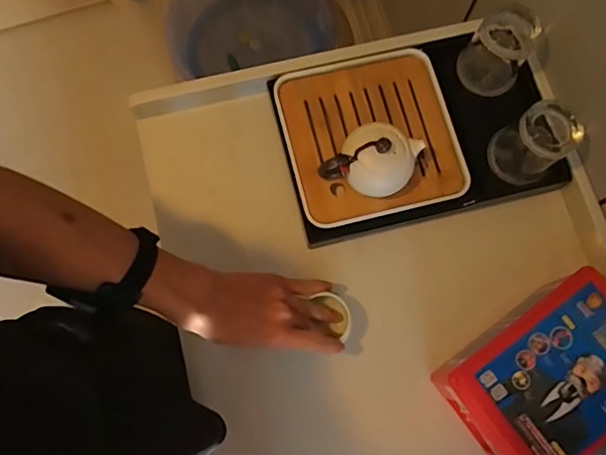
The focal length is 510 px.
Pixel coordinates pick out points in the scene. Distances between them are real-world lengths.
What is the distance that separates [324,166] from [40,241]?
12.13 inches

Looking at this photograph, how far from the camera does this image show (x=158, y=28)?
1.69 m

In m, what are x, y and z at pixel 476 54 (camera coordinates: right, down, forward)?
(0.220, -0.219, 0.653)

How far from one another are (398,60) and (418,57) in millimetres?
26

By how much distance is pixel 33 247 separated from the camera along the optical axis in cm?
37.0

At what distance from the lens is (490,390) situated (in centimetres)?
49.1

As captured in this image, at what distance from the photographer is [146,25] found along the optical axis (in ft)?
5.53

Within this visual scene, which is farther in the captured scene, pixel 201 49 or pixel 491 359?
pixel 201 49

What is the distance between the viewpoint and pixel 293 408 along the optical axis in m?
0.81

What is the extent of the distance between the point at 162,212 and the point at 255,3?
596mm

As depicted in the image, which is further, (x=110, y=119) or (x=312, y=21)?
(x=110, y=119)

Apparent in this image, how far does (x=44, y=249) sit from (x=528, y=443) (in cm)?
45.6

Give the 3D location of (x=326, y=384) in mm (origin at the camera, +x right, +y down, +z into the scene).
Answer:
(38, 254, 824)

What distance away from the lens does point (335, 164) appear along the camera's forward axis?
57.5 cm

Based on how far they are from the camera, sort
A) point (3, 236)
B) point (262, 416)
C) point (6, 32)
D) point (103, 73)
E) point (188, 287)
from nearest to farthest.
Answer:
1. point (3, 236)
2. point (188, 287)
3. point (262, 416)
4. point (6, 32)
5. point (103, 73)

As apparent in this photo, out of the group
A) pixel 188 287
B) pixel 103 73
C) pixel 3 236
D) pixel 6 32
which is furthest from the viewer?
pixel 103 73

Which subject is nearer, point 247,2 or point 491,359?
point 491,359

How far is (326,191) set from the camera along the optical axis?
60.6cm

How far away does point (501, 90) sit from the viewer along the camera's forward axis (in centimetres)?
66.0

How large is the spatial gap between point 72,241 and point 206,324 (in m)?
0.16

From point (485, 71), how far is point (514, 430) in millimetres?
427

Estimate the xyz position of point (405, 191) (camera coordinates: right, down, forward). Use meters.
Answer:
(0.121, -0.042, 0.604)

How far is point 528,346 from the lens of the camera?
0.50 metres
